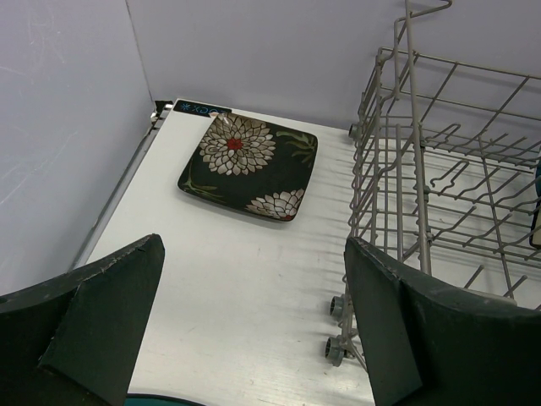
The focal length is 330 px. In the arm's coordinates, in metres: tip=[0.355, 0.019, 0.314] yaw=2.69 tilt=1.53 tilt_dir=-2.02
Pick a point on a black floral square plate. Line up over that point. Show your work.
Black floral square plate: at (248, 165)
Going straight down, the gripper lands at: (236, 372)
Error right in the image ~ 0.000 m
Error up in the image ~ 0.314 m
Image right, in the arm's axes = (cos(yaw), sin(yaw)) = (cos(2.69), sin(2.69)) = (-0.900, 0.436)
Image up, in the arm's axes = (-sin(yaw), cos(yaw)) = (-0.436, -0.900)
Move = error right * image right + error up * image up = 0.000 * (-0.900, 0.436) + 0.314 * (-0.436, -0.900) = (-0.137, -0.283) m
Target = tip + move = (0.355, 0.019) + (-0.137, -0.283) = (0.218, -0.264) m
Length of the move = sqrt((-0.137)**2 + (-0.283)**2) = 0.314 m
Already lined up (within 0.02 m)? 0.314 >= 0.02, so no
